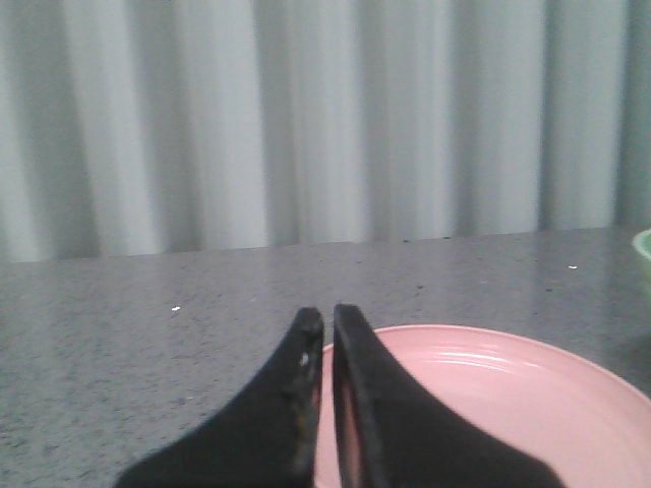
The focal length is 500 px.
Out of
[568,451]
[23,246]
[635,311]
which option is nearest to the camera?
[568,451]

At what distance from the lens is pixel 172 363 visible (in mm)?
377

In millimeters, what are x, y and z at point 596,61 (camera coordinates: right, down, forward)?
(378, -227, 709)

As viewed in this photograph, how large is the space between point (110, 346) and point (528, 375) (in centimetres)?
31.4

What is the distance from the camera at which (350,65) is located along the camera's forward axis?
662 mm

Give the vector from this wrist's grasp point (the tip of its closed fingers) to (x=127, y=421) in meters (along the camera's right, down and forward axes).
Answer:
(-0.120, 0.087, 0.191)

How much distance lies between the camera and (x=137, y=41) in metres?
0.615

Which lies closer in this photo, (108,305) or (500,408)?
(500,408)

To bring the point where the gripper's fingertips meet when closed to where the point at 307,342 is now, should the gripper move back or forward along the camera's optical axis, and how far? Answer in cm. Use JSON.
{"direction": "back", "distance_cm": 2.4}

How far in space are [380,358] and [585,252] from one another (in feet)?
2.235

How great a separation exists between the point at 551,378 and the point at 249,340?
227 millimetres

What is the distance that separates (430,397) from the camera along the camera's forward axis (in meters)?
0.075

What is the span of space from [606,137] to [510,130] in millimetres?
152

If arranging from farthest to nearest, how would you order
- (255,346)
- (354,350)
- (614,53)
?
(614,53) → (255,346) → (354,350)

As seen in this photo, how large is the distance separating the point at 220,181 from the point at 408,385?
2.043ft

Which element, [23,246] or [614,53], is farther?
[614,53]

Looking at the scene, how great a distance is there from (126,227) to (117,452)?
1.428ft

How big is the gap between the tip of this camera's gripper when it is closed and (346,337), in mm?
25

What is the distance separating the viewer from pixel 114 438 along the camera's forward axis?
29.2cm

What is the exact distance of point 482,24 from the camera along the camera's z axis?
672 millimetres

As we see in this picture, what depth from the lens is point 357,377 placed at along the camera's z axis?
8.0 centimetres

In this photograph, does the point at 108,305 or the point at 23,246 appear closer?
the point at 108,305

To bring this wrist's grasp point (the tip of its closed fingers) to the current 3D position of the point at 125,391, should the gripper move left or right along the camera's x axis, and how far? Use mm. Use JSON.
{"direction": "left", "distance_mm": 134}

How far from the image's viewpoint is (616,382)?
11.62 inches

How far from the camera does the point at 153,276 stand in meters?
0.570

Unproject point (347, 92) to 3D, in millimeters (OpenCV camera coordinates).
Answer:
(28, -176, 671)

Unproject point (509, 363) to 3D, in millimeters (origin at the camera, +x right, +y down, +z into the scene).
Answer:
(128, 98, 353)
